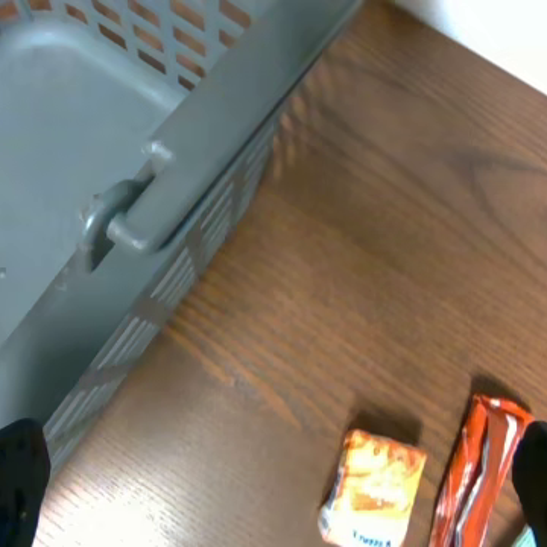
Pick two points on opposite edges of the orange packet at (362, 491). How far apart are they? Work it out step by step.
Actual size ≈ 5.2 cm
Edges: (336, 484), (412, 506)
Size in pixels = √((412 - 336)² + (506 - 484)²) = 79 px
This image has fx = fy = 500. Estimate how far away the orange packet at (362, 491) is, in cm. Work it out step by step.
Distance = focal length × actual size / size in pixels = 500 × 5.2 / 79 = 32.9 cm
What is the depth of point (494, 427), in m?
0.346
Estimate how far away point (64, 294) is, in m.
0.145
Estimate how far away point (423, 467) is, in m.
0.331
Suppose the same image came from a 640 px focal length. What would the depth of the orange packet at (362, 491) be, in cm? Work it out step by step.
Distance = focal length × actual size / size in pixels = 640 × 5.2 / 79 = 42.1 cm
